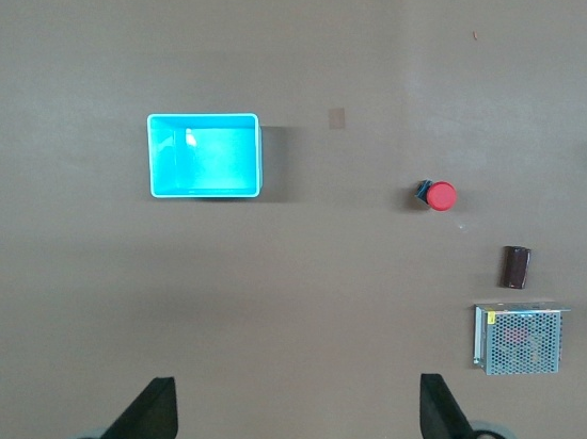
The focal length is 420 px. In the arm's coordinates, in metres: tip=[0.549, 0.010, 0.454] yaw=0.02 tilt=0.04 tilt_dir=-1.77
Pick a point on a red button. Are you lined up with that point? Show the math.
Red button: at (441, 195)
Going straight down, the gripper lands at: (323, 230)
Offset right in the image ~ 0.157 m
Offset up in the image ~ 0.054 m
Image right, in the arm's axes = (cos(yaw), sin(yaw)) = (cos(0.02), sin(0.02)) = (1.000, 0.020)
Image up, in the arm's axes = (-sin(yaw), cos(yaw)) = (-0.020, 1.000)
Move = offset right * image right + offset up * image up = 0.157 * (1.000, 0.020) + 0.054 * (-0.020, 1.000) = (0.156, 0.057) m
Goal = tip + move = (0.549, 0.010) + (0.156, 0.057) = (0.705, 0.067) m
Length of the move = sqrt(0.156**2 + 0.057**2) = 0.166 m
Lined up (within 0.02 m)? 0.166 >= 0.02, so no
